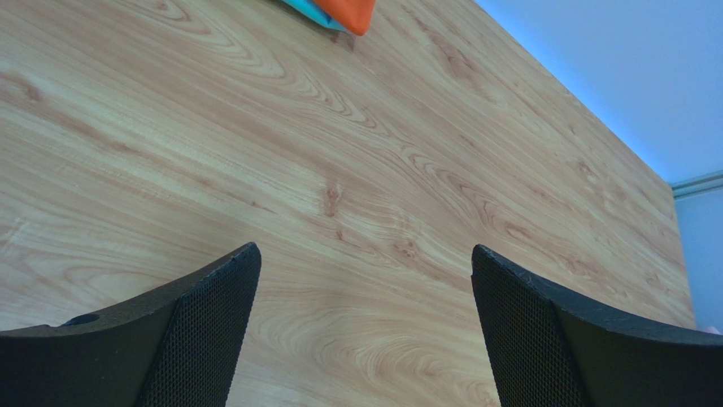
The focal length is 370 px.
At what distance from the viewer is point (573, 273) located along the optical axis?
503 millimetres

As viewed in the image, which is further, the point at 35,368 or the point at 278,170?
the point at 278,170

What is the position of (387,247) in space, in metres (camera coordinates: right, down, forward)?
(0.020, 0.038, 0.341)

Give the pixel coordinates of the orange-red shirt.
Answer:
(348, 10)

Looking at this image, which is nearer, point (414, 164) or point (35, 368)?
point (35, 368)

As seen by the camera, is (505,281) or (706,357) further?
(505,281)

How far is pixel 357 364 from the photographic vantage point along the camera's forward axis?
11.52 inches

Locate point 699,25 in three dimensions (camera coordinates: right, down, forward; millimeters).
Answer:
(495, -269, 540)

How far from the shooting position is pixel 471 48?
0.518 meters

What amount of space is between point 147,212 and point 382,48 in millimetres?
298

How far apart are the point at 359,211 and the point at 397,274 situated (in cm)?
6.8

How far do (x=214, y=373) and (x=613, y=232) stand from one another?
0.673 m

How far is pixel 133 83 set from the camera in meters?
0.257

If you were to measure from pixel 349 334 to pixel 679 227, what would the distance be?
0.845 meters

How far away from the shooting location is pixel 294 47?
34.4cm

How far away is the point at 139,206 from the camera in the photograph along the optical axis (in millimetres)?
239

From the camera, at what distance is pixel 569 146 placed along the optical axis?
0.599 metres

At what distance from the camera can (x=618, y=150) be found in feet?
2.336
